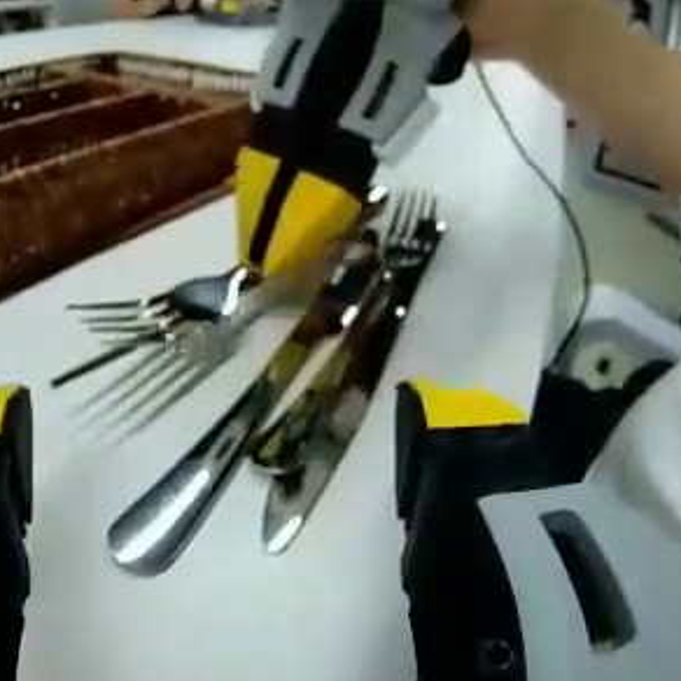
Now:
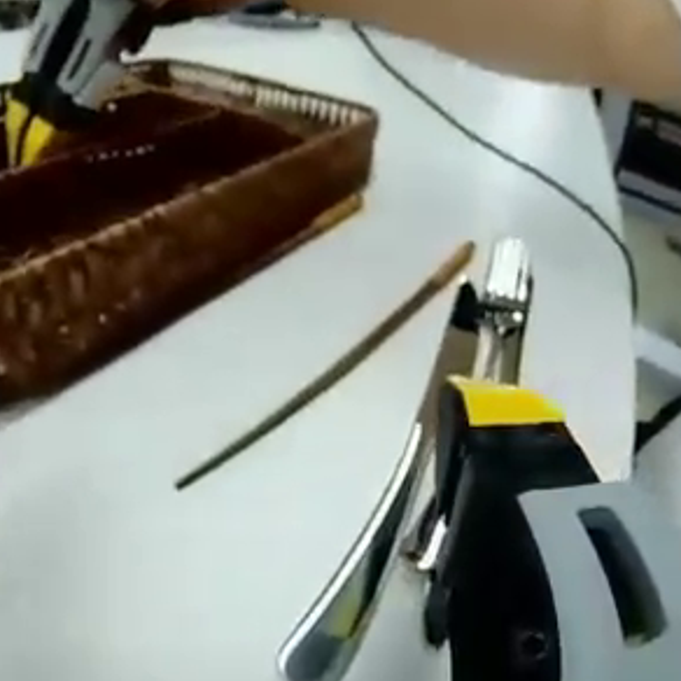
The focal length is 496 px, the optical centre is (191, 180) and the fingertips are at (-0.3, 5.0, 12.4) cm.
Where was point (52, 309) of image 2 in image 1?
out of view
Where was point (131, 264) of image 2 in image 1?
[34, 206]
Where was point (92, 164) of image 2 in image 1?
[21, 135]
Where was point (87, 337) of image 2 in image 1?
out of view
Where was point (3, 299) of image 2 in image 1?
out of view
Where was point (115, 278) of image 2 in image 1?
[19, 217]
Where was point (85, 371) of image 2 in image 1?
out of view
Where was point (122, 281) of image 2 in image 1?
[26, 220]
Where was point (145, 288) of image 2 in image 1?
[48, 228]
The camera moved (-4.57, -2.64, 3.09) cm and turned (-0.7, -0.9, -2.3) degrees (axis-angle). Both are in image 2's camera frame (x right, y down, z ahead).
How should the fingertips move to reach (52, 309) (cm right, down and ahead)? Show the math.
In image 1: out of view, so can't triangulate
Depth ≈ 16.5 cm
Right of the camera ≈ -4.9 cm
Down from the camera ≈ 4.5 cm
From the fingertips = (right, down, depth) - fingertips = (-4.9, 4.5, 16.5) - (-0.3, 5.0, 12.4) = (-4.6, -0.5, 4.1) cm
Between the fingers? no
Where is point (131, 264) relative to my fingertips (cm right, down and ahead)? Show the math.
In image 1: (34, 206)
Lens distortion: too large to triangulate
Depth ≈ 19.0 cm
Right of the camera = (x - centre x) * depth / focal length = (131 - 191) * 19.0 / 496 = -2.3 cm
Down from the camera = (y - centre y) * depth / focal length = (264 - 180) * 19.0 / 496 = 3.2 cm
From the fingertips = (right, down, depth) - fingertips = (-2.3, 3.2, 19.0) - (-0.3, 5.0, 12.4) = (-2.0, -1.8, 6.6) cm
Between the fingers? no
